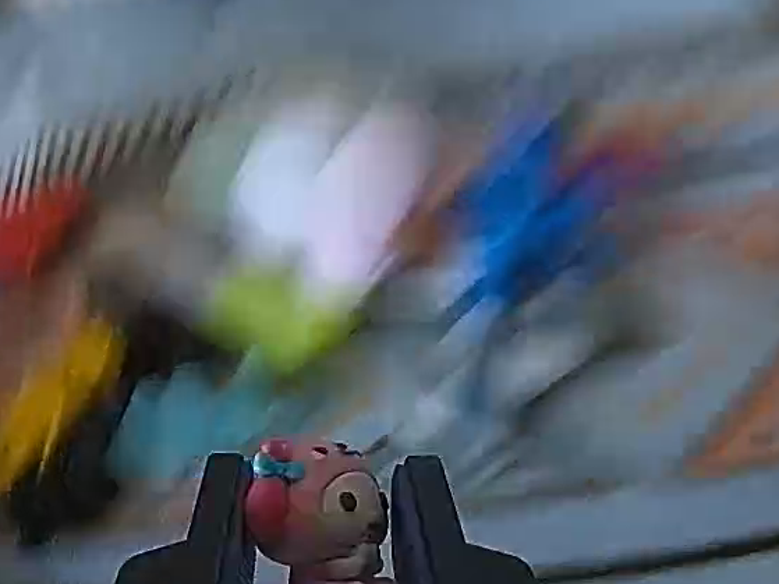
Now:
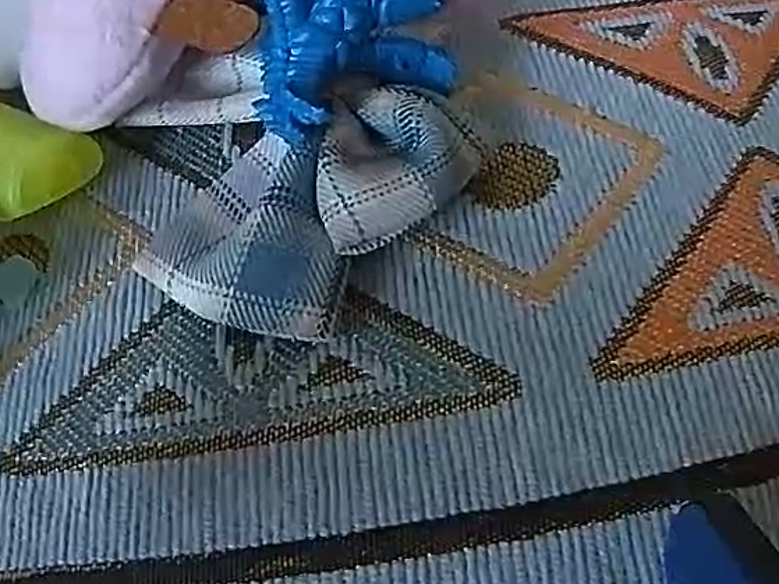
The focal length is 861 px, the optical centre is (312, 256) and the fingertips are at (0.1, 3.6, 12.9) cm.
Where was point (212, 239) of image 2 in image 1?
[432, 382]
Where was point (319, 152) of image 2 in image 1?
[506, 324]
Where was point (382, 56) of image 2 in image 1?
[553, 255]
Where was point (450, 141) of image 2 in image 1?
[598, 311]
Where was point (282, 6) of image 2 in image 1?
[480, 226]
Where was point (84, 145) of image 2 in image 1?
[341, 321]
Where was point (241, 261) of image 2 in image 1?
[452, 397]
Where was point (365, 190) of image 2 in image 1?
[537, 349]
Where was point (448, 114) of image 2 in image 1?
[598, 293]
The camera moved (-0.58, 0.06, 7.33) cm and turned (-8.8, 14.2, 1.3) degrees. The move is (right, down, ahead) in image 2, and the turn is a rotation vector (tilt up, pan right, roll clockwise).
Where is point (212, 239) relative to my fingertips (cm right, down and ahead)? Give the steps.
In image 1: (432, 382)
Lens distortion: small
Without the rotation = (432, 382) rotated by (8.8, -14.2, -1.3) degrees = (218, 248)
Parallax in y = 248 - 239 = 9 px, too small to triangulate
Depth ≈ 15.2 cm
Right of the camera = (x - centre x) · depth / focal length = (212 - 312) · 15.2 / 861 = -1.8 cm
Down from the camera = (y - centre y) · depth / focal length = (239 - 256) · 15.2 / 861 = -0.3 cm
Offset = (right, down, depth) - fingertips = (-1.8, -0.3, 15.2) - (0.1, 3.6, 12.9) = (-1.9, -3.9, 2.3) cm
Between the fingers? no
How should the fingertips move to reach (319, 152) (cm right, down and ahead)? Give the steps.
In image 1: (506, 324)
Lens distortion: small
Without the rotation = (506, 324) rotated by (8.8, -14.2, -1.3) degrees = (289, 189)
Parallax in y = 189 - 152 = 37 px
Pixels from centre = 189 - 256 = -67 px
Depth = (focal length · move down - pixels from centre · move ahead) / parallax = (861 · 0.06 - (-67) · 7.33) / 37 = (51.66 - (-491.11)) / 37 = 542.77 / 37 = 14.7 cm
Right of the camera = (x - centre x) · depth / focal length = (319 - 312) · 14.7 / 861 = 0.1 cm
Down from the camera = (y - centre y) · depth / focal length = (152 - 256) · 14.7 / 861 = -1.8 cm
Offset = (right, down, depth) - fingertips = (0.1, -1.8, 14.7) - (0.1, 3.6, 12.9) = (0.0, -5.4, 1.8) cm
Between the fingers? no
